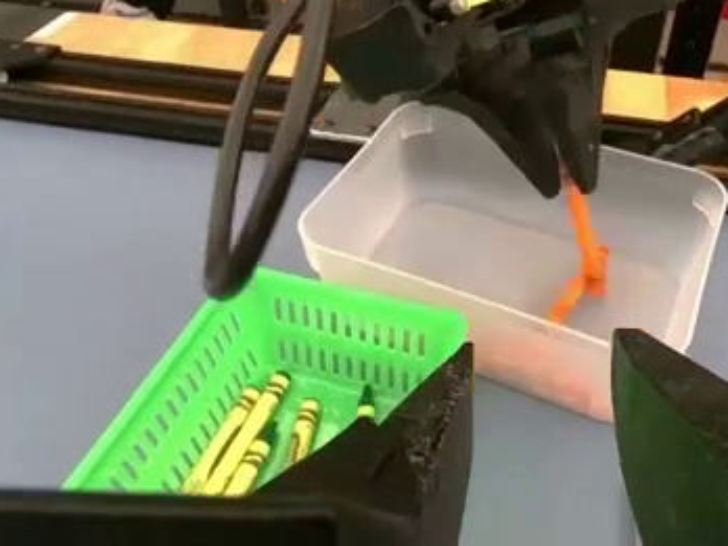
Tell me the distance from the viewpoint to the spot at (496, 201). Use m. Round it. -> 0.40 m
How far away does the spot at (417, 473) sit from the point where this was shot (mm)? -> 62 mm
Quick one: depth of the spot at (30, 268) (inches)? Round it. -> 16 in
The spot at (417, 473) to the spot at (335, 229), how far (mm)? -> 291 mm
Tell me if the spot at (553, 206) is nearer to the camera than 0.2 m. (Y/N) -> N
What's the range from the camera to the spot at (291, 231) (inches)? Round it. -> 17 in
